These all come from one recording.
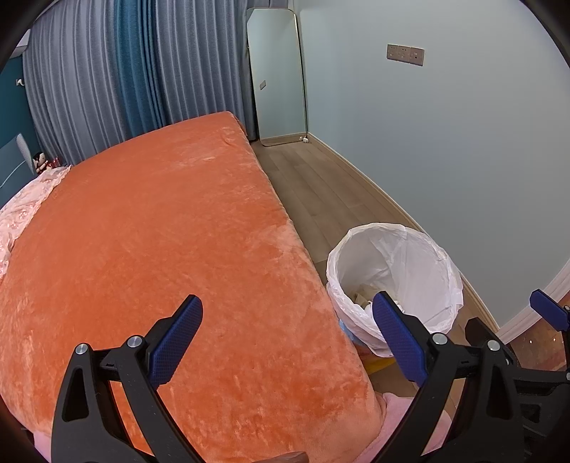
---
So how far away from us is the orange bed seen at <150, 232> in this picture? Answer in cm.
Maybe 47.2 centimetres.
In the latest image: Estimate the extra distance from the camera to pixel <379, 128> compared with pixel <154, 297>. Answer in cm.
Something like 78.1 centimetres.
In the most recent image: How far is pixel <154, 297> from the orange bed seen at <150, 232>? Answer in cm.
That's roughly 20.0 centimetres.
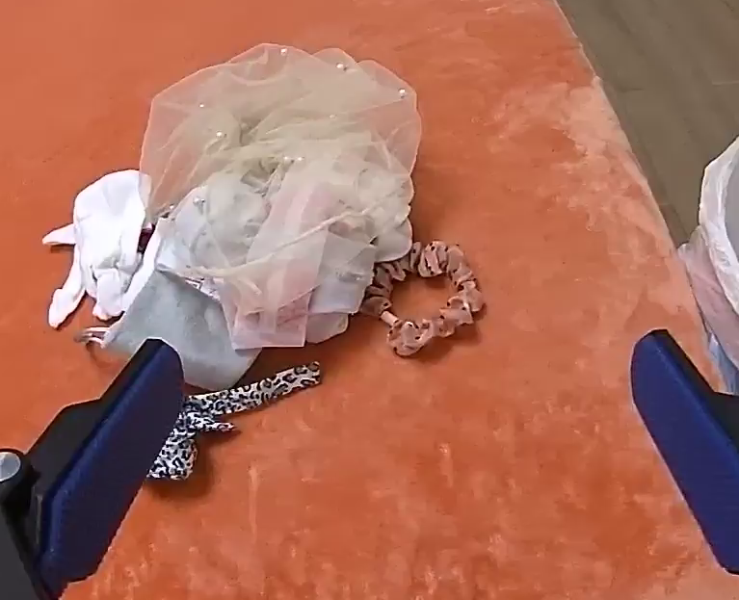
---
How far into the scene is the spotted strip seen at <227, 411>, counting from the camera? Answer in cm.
Approximately 32.9 centimetres.
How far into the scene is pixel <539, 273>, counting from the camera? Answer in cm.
Maybe 35.5 centimetres.
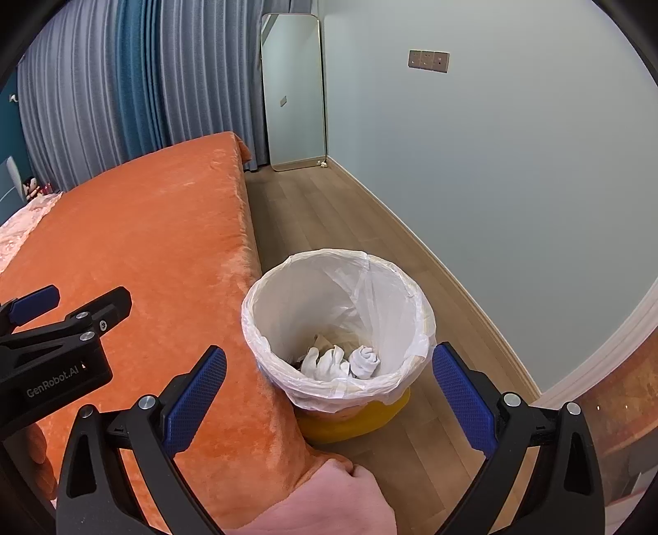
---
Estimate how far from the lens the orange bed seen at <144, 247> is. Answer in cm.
Maybe 49.0 centimetres.
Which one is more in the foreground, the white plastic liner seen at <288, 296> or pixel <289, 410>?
Pixel <289, 410> sits closer.
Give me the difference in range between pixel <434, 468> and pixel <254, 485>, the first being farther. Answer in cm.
Something like 35.3 centimetres.
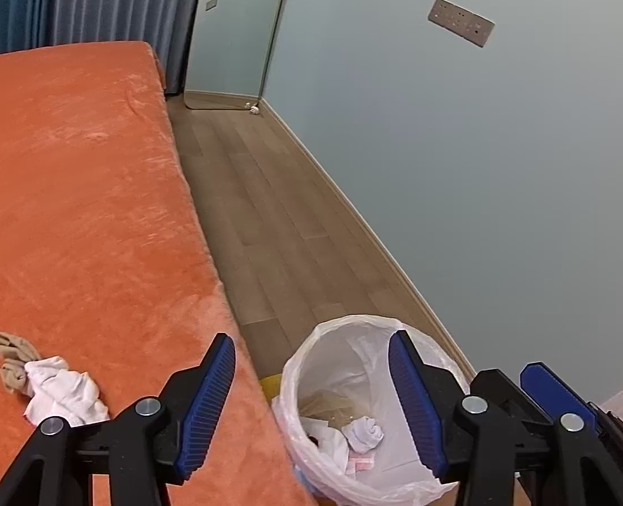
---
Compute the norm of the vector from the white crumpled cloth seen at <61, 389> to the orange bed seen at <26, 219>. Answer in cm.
They're about 31.9 centimetres apart.
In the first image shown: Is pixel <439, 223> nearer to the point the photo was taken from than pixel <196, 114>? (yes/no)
Yes.
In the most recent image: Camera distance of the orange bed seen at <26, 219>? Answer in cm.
About 40.2 centimetres from the camera.
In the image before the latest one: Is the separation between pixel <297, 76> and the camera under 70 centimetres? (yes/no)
No.
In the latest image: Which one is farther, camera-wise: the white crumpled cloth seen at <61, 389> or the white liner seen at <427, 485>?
That's the white liner.
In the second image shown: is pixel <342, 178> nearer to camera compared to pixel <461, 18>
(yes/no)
Yes.
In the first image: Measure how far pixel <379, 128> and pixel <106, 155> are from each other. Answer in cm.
Close to 178.1 centimetres.
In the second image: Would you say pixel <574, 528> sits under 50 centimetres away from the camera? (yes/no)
Yes.
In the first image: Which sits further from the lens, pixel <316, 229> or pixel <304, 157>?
It's pixel <304, 157>.
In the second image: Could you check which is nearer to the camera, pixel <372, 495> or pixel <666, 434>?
Pixel <666, 434> is nearer the lens.
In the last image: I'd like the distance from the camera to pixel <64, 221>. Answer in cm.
Depth: 42.7 centimetres.
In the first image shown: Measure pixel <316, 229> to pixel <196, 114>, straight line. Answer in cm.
I'd say 151.2 centimetres.
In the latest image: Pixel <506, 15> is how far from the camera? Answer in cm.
71.4 centimetres, roughly.
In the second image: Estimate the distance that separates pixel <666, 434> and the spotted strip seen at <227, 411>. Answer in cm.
Close to 26.7 centimetres.
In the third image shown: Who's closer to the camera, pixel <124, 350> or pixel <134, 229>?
pixel <124, 350>
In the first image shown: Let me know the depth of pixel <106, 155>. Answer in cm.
Its depth is about 104.8 centimetres.
